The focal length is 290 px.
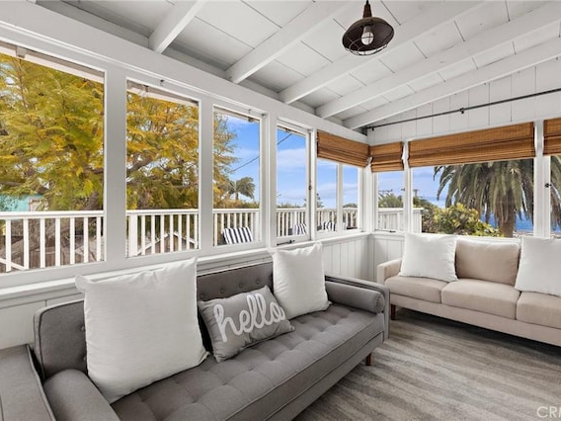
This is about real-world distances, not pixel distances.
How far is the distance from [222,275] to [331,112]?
2483 millimetres

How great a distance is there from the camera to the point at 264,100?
9.48ft

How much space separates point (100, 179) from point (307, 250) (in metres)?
1.74

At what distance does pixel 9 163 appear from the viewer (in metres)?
2.40

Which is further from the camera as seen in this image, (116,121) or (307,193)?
(307,193)

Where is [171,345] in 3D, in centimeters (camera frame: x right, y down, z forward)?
(-55, 68, 147)

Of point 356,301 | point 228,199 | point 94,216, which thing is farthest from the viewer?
point 228,199

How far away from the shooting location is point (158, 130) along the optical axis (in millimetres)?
3676

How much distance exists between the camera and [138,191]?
141 inches

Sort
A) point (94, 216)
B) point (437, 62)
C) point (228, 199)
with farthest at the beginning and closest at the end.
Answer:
1. point (228, 199)
2. point (94, 216)
3. point (437, 62)

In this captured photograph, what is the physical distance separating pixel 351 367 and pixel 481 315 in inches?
60.1

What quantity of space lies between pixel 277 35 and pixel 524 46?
2.42 meters

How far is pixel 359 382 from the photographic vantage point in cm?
204

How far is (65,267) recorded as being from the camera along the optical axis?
177 cm

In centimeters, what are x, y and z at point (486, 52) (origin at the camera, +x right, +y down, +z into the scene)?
(200, -153, 274)

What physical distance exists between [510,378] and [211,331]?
219cm

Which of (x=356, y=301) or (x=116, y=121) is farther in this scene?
(x=356, y=301)

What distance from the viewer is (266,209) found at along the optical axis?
2.96 m

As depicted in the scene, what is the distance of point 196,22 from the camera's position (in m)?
2.08

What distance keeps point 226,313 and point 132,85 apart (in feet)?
5.74

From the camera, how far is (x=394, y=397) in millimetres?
1877

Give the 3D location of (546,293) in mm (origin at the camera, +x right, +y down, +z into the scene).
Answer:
(2330, 722, 2454)

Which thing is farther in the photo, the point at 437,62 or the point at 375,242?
the point at 375,242
